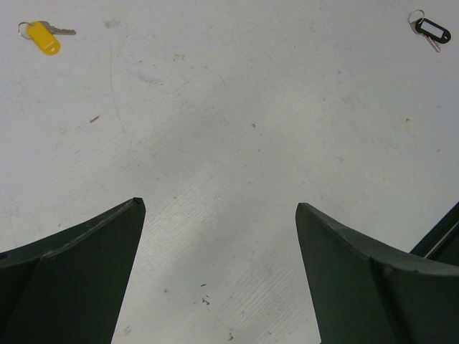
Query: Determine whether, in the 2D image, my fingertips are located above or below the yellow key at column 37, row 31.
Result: below
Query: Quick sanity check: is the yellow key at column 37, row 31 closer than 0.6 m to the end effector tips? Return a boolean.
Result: true
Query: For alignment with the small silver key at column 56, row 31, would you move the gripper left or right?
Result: left
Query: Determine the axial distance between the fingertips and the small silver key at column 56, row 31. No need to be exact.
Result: around 0.27 m
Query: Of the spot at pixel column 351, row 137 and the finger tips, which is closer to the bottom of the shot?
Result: the finger tips
